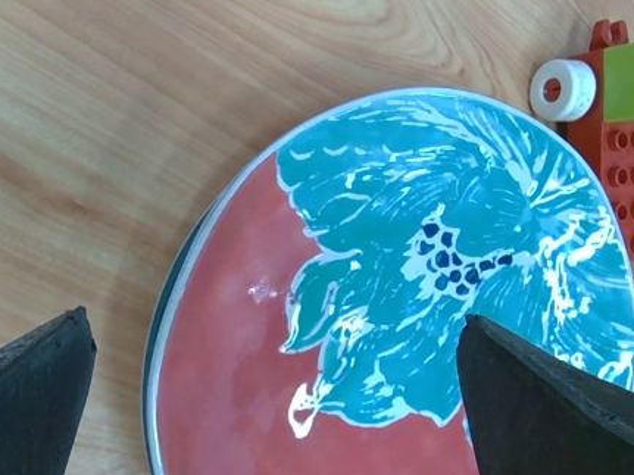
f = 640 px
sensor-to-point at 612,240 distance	27.5 centimeters
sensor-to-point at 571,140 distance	30.0 centimeters
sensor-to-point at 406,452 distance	25.6 centimeters
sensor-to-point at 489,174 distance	25.7 centimeters
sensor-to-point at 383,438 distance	25.1 centimeters
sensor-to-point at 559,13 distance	30.8 centimeters
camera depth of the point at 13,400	10.1 centimeters
